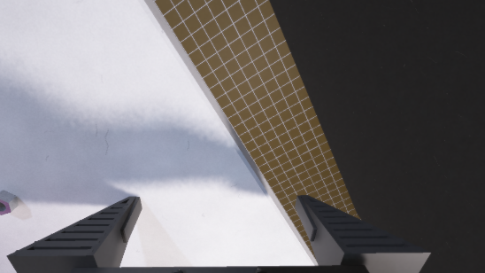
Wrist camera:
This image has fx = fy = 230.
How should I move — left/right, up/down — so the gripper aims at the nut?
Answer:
0.128 m to the left and 0.009 m up.
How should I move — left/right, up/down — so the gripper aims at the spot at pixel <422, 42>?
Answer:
0.252 m to the right and 0.087 m up.
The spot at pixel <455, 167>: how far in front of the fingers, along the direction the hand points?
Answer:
Approximately 0.176 m.
